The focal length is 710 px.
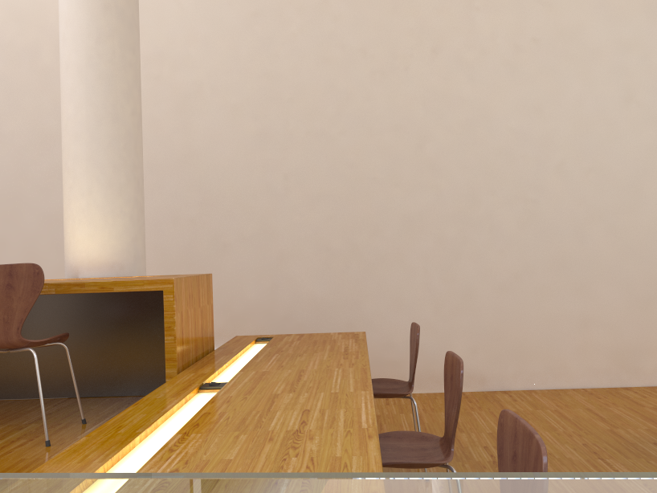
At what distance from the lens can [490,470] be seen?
342 cm

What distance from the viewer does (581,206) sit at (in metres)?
5.35

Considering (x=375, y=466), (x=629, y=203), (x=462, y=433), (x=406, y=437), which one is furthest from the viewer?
(x=629, y=203)

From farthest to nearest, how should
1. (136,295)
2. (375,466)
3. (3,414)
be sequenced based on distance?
(136,295), (3,414), (375,466)

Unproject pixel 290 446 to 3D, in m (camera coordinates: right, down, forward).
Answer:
(-0.09, 0.47, 1.68)

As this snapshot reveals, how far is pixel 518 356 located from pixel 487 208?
3.71ft

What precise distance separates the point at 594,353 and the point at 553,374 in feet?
1.12

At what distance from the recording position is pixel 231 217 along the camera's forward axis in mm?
5449

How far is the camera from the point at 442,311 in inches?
212

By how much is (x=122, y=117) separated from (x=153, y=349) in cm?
124

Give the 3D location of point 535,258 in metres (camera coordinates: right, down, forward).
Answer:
(1.55, 0.09, 5.36)

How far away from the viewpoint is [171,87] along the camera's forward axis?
216 inches

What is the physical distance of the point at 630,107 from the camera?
534 centimetres

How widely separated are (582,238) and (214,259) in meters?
2.78

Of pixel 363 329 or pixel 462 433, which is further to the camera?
pixel 363 329

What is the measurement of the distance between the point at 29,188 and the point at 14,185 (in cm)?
12

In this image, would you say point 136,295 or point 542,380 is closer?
point 136,295

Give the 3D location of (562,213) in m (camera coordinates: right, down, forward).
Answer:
(1.76, -0.24, 5.35)

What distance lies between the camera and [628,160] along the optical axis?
5.34 m

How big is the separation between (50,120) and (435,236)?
3.11 m

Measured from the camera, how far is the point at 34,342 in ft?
9.04

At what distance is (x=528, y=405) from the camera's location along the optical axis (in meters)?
4.80

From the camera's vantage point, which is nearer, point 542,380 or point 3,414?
point 3,414
